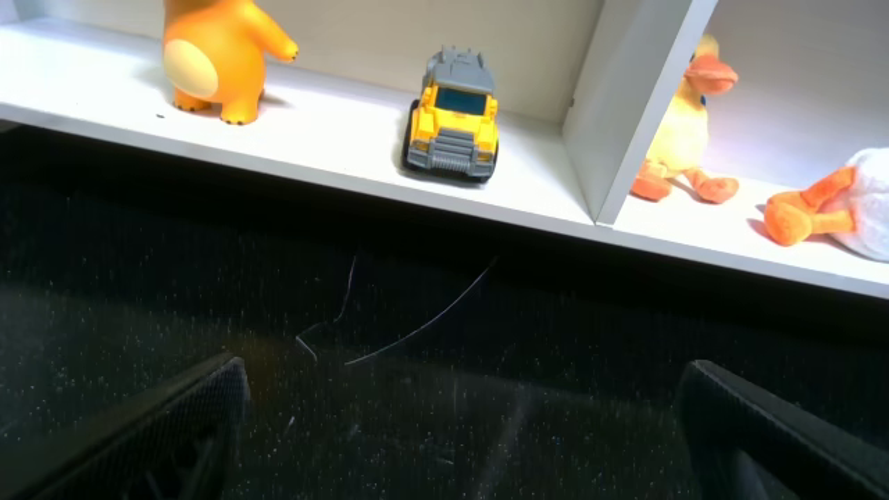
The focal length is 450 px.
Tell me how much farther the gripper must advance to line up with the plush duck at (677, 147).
11.5 inches.

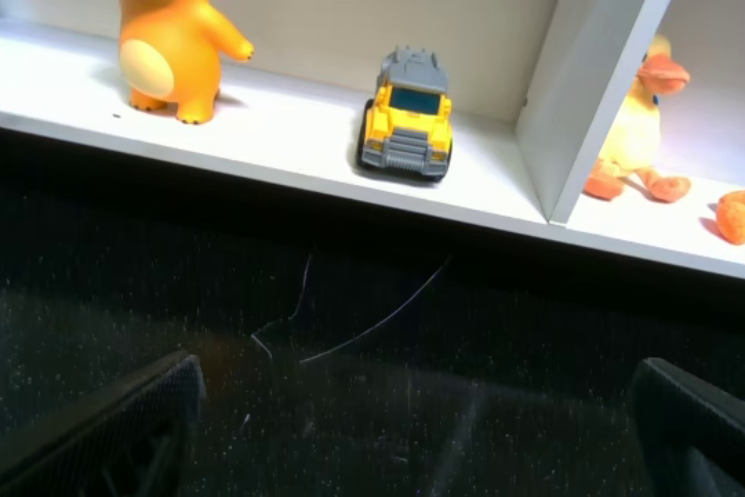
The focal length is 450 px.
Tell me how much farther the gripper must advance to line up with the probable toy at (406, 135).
8.7 inches.

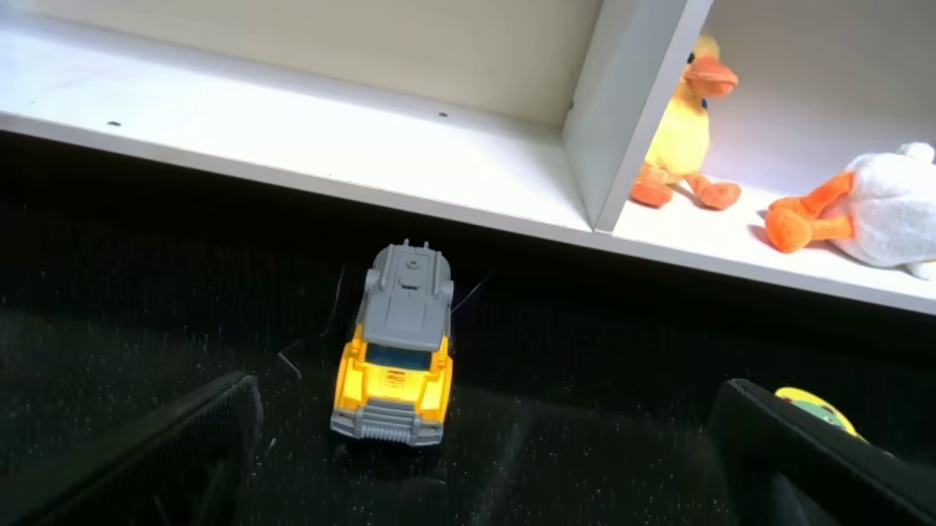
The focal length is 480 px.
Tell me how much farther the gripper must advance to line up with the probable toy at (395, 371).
4.5 inches.

